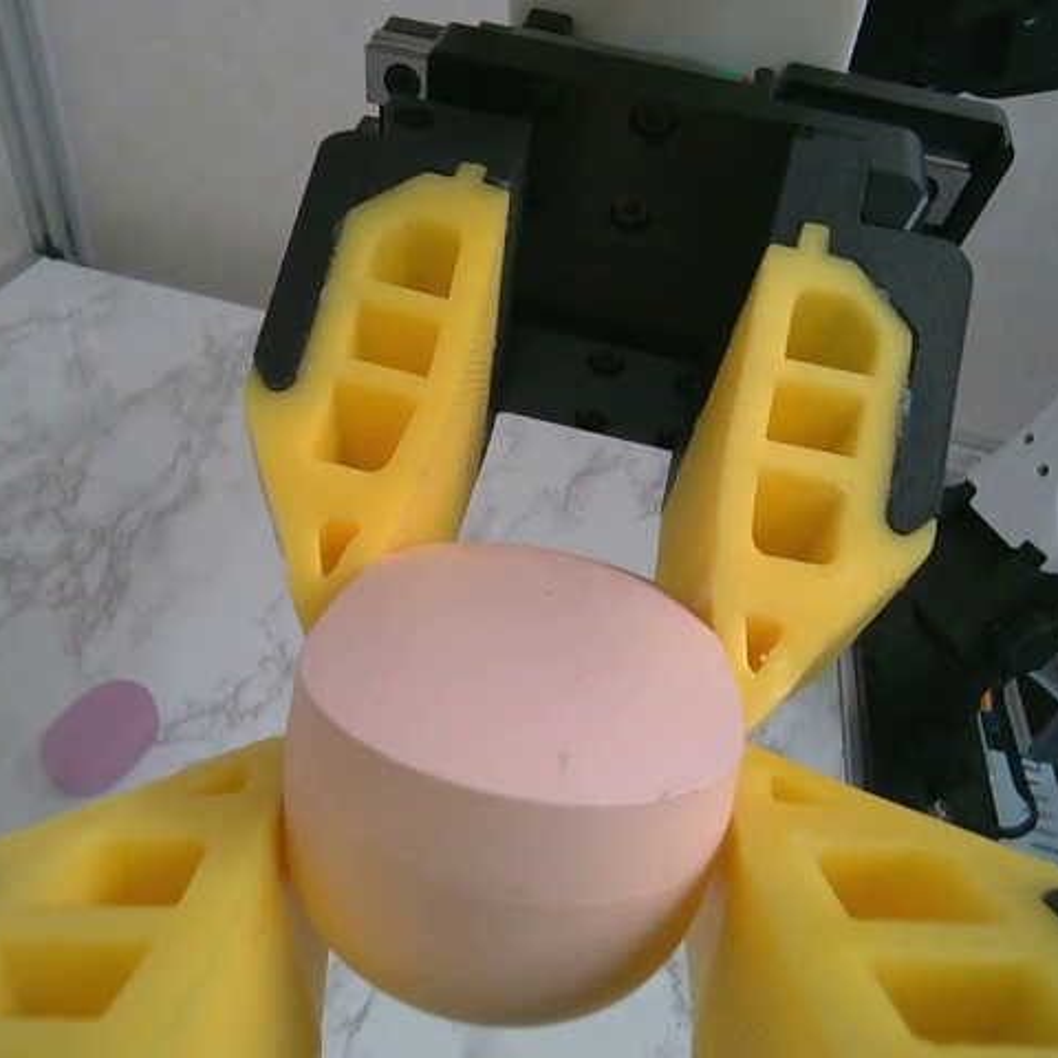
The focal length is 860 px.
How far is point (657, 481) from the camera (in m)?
0.654
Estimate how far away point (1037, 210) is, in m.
0.621
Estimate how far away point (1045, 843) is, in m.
0.476
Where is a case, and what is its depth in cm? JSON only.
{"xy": [505, 794], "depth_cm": 5.9}
